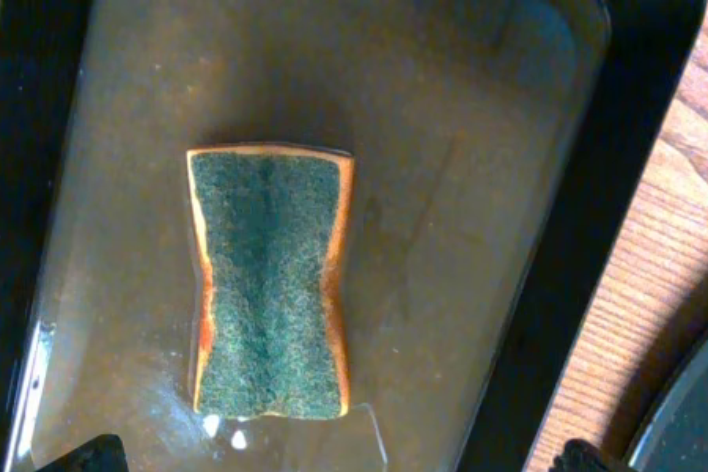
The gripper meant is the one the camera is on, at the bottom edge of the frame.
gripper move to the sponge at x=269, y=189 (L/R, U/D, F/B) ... Left by 2.2 cm, up by 2.7 cm, forward by 8.9 cm.
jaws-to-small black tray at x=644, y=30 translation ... Right by 9.9 cm, up by 7.4 cm, forward by 11.3 cm.
